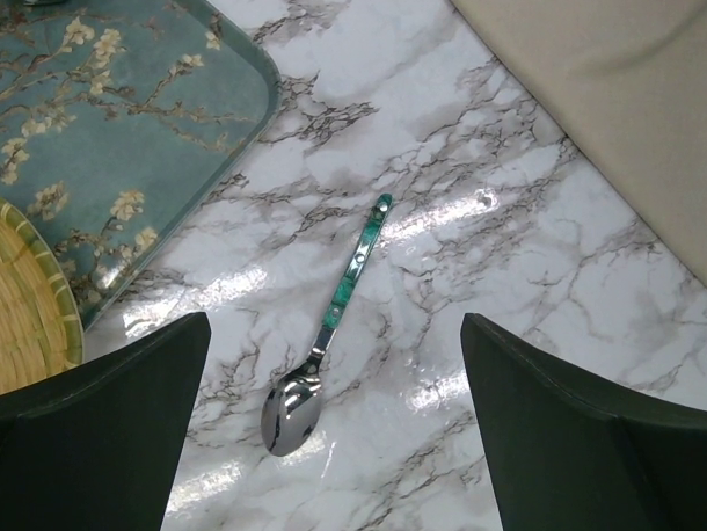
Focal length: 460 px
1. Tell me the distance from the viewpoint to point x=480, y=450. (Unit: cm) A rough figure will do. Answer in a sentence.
It's about 36 centimeters away.
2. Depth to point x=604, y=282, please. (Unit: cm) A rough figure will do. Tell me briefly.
Approximately 39 centimeters.
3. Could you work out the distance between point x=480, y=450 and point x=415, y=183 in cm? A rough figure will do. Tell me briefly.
Somewhere around 22 centimeters.
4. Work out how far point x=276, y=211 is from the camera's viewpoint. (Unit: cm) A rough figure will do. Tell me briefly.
Close to 36 centimeters.
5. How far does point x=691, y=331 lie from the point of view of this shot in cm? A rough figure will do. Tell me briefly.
About 40 centimeters from the camera.
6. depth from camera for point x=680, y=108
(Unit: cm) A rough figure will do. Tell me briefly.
Looks like 42 centimeters.
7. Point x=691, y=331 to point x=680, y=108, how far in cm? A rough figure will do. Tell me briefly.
About 20 centimeters apart.
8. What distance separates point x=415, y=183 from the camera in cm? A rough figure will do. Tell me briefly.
Maybe 38 centimeters.
